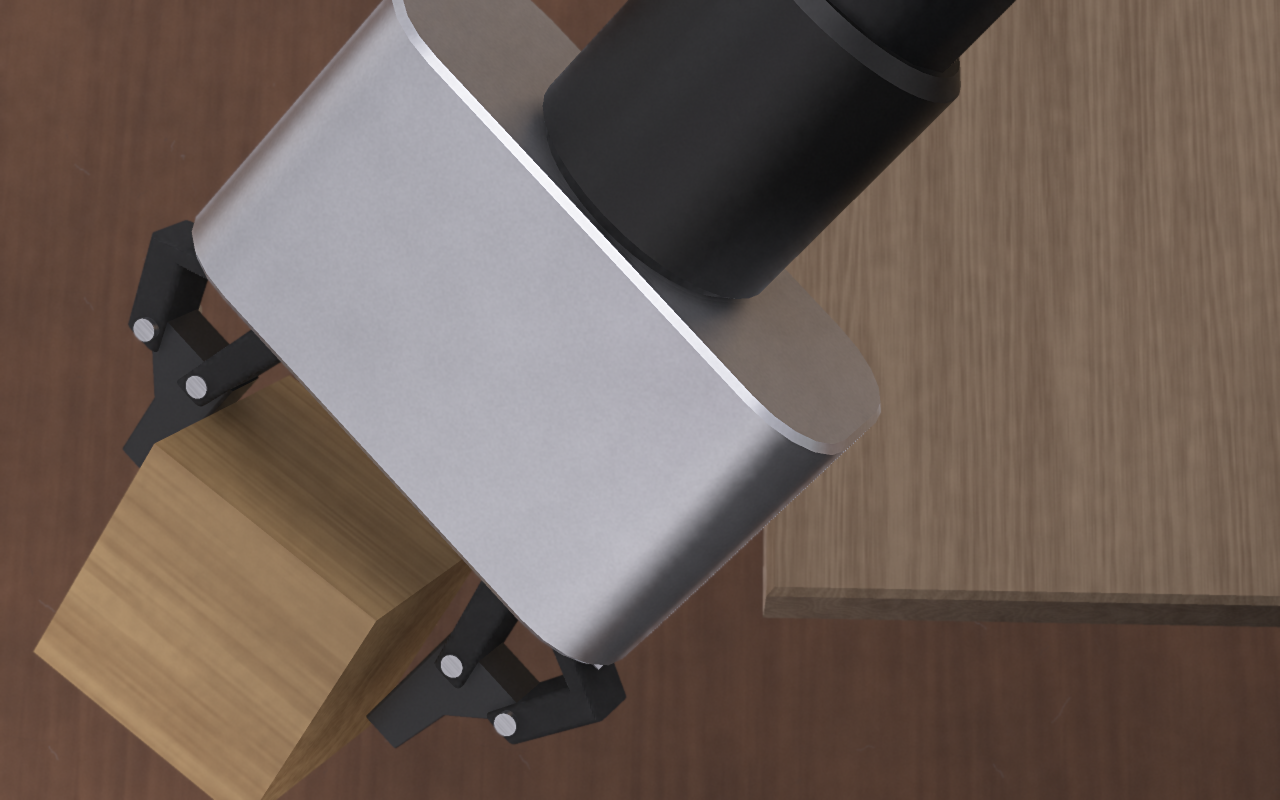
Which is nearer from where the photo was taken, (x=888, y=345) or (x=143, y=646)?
(x=143, y=646)

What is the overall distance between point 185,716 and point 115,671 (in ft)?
0.054

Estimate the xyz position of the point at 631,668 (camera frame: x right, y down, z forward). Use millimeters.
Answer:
(-4, 139, 1460)

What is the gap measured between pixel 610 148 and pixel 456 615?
100.7 cm

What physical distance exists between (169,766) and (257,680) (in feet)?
3.101

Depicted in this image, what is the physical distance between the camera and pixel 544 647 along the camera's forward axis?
57.63 inches

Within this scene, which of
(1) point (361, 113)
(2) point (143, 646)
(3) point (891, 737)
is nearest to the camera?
(1) point (361, 113)

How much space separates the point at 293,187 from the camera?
1.643ft

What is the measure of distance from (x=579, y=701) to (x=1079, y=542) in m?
0.201

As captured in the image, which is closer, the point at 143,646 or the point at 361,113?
the point at 361,113

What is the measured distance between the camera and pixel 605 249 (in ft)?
1.580

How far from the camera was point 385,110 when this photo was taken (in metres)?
0.490

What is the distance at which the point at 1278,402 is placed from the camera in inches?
27.46

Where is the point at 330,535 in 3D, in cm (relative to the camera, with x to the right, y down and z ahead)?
(-5.8, 2.6, 53.2)

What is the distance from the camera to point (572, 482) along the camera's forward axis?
495 mm

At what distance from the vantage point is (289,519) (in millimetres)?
528

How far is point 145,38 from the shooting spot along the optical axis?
1.560 m

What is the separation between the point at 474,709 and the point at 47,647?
0.084m

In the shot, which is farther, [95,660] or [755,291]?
[95,660]

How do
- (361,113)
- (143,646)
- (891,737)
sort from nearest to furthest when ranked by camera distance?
(361,113) < (143,646) < (891,737)

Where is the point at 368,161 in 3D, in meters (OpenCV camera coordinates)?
(-0.048, -0.042, 0.493)

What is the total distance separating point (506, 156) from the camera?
0.484m
